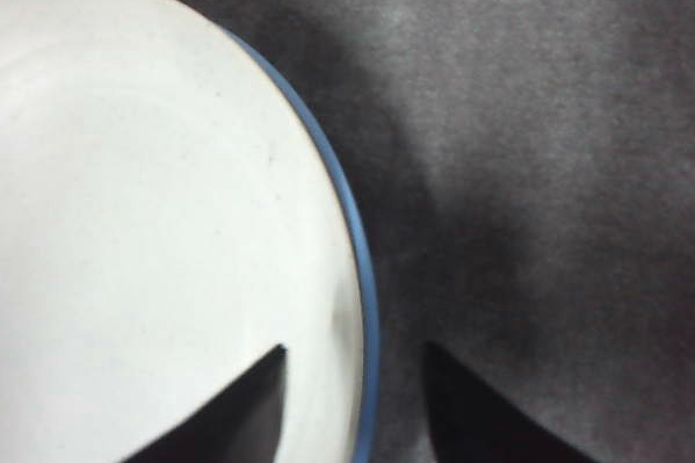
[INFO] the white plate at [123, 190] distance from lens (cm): 17
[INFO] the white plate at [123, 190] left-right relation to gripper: left
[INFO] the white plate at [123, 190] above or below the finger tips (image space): above
